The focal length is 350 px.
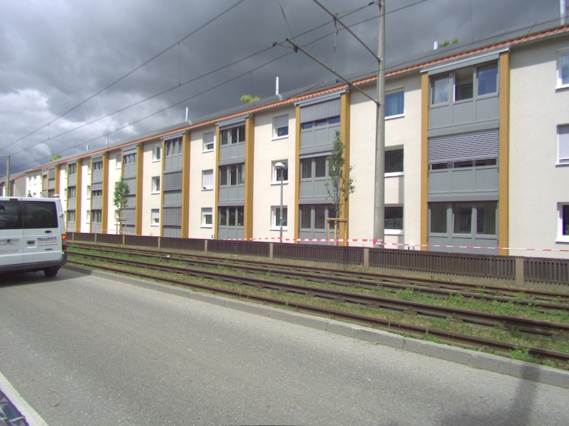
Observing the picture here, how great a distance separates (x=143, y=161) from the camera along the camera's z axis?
3063 centimetres

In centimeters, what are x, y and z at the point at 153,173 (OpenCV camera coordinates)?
(-1116, -330, 2960)

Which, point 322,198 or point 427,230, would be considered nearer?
point 427,230

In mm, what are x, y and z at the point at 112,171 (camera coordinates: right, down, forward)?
(-17093, -3958, 34384)

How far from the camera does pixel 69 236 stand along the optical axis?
840cm

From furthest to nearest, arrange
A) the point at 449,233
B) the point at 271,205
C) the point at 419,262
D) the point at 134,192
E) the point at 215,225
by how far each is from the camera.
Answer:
the point at 134,192
the point at 215,225
the point at 271,205
the point at 449,233
the point at 419,262

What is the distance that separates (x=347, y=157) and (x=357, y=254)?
7.46 m

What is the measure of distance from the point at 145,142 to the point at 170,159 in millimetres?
3814

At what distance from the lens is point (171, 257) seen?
1652cm

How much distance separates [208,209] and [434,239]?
15.4 m

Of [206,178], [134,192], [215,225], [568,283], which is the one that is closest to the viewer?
[568,283]

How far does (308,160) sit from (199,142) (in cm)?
977

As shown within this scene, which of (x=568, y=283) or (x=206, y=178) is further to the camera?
(x=206, y=178)

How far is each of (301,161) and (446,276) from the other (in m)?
11.0

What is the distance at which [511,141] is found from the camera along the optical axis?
45.1 ft

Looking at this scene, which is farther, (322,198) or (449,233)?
(322,198)

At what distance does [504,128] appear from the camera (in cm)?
1343

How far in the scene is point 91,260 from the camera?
14.8m

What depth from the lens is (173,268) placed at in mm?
11592

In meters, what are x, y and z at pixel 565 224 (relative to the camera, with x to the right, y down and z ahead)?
(9.89, 0.39, 12.97)

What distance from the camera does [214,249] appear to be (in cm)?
1591

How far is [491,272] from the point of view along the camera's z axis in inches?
366

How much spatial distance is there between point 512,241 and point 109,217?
3320 cm
